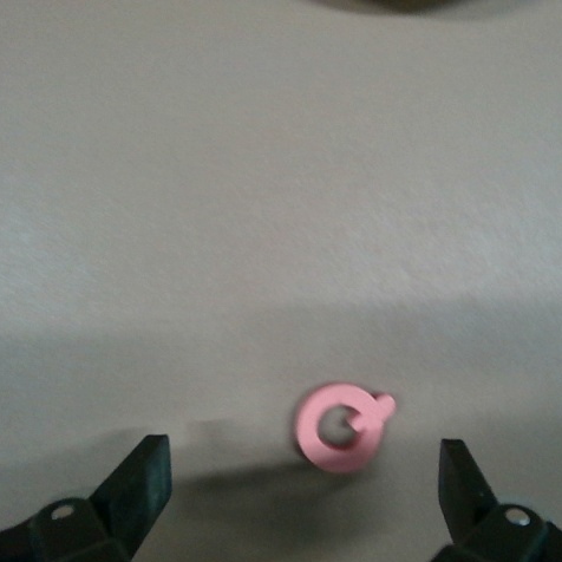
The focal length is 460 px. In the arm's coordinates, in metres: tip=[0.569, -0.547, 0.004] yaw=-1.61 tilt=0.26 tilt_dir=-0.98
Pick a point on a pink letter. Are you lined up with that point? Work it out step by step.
Pink letter: at (342, 426)
Where the gripper would land: (303, 457)
Offset right in the image ≈ 0.017 m
Offset up in the image ≈ 0.009 m
Image right, in the arm's axes = (cos(yaw), sin(yaw)) = (cos(-1.61), sin(-1.61)) = (-0.039, -0.999)
Image up, in the arm's axes = (-sin(yaw), cos(yaw)) = (0.999, -0.039)
Move = offset right * image right + offset up * image up = 0.017 * (-0.039, -0.999) + 0.009 * (0.999, -0.039) = (0.008, -0.017) m
Goal = tip + move = (0.569, -0.547) + (0.008, -0.017) = (0.577, -0.564) m
Length of the move = sqrt(0.008^2 + (-0.017)^2) = 0.019 m
Lined up (within 0.02 m)? 0.019 < 0.02, so yes
